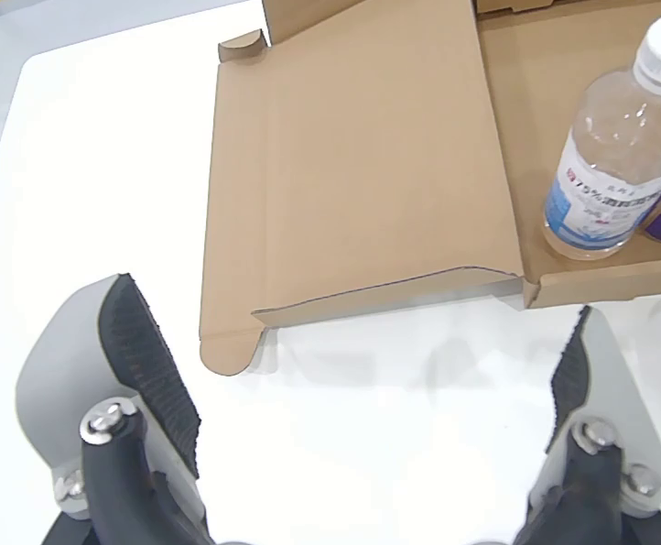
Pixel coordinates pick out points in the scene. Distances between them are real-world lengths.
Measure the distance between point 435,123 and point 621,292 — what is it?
18.9 centimetres

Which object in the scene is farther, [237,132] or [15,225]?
[15,225]

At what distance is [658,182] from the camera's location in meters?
0.223

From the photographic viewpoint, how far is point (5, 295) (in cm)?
48.7

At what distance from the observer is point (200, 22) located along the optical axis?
537 mm

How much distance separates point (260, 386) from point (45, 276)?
27.7 cm

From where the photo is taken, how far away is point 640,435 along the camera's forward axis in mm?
82

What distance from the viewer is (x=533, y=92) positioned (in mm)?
387

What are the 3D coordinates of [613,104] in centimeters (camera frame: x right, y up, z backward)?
(14.3, 8.5, -20.8)

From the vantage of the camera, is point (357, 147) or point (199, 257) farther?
point (199, 257)

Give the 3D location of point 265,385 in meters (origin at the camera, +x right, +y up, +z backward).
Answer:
(-0.055, -0.095, -0.371)

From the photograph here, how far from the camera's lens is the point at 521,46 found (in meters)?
0.405

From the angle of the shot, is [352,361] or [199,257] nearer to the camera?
[352,361]

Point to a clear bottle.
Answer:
(629, 144)

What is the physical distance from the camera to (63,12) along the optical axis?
204.6 cm

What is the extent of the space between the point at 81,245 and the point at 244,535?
1.092 ft

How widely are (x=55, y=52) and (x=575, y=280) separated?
26.63 inches

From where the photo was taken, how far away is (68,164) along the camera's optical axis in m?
0.521
